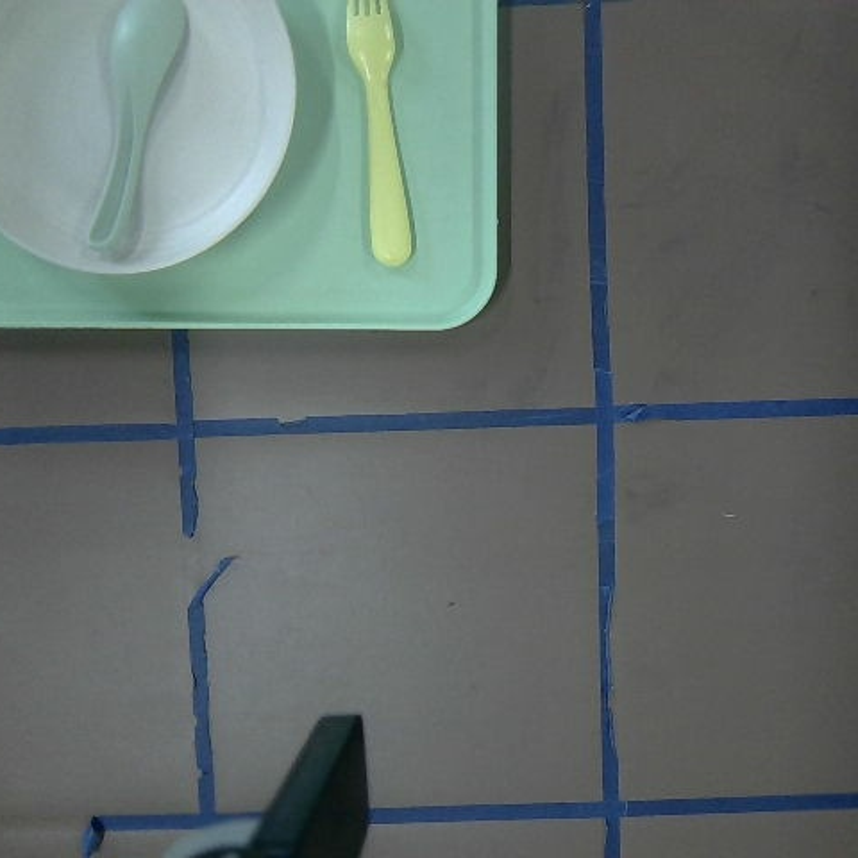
Q1. am i left of the tray near (299, 267)
(yes/no)
A1. no

Q2. am i left of the plate near (222, 117)
(yes/no)
A2. no

Q3. How far should the end effector advance along its axis to be level with the tray near (299, 267) (centimetres)? No need to be exact. Digits only.
A3. 33

Q4. Say the depth of the plate near (222, 117). Use centimetres. No need to be exact. Digits only.
A4. 47

